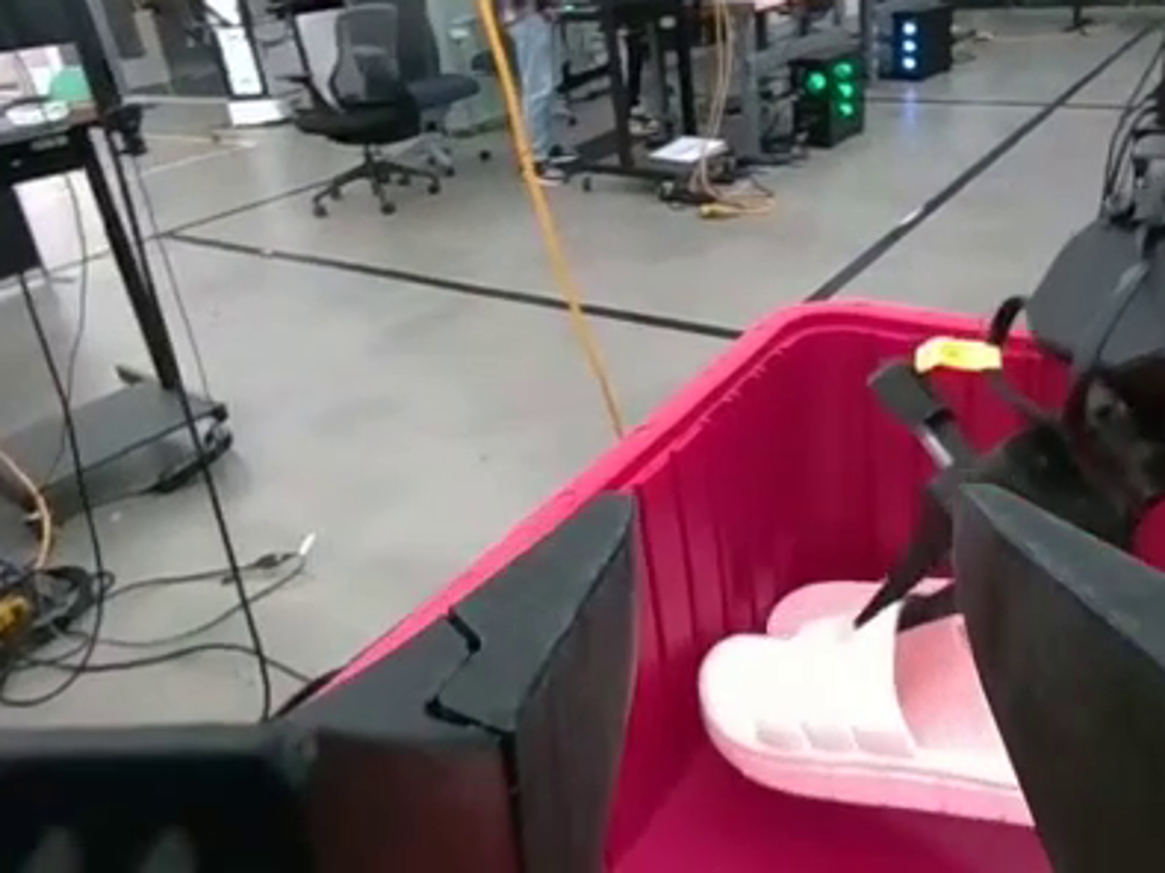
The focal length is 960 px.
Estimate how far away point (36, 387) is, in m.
2.82
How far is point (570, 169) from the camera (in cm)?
502.6
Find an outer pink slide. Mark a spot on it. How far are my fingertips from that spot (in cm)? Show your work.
Where the fingertips would meet: at (792, 518), depth ~ 11.0 cm
Outer pink slide: at (844, 709), depth ~ 44.2 cm
Forward = object depth - fingertip depth = 44.2 - 11.0 = 33.2 cm
Right of the fingertips ~ 5.6 cm
Down from the fingertips ~ 14.7 cm
Distance = sqrt(forward**2 + right**2 + down**2) = sqrt(33.2**2 + 5.6**2 + 14.7**2) = 36.7 cm
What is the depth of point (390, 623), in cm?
198.9
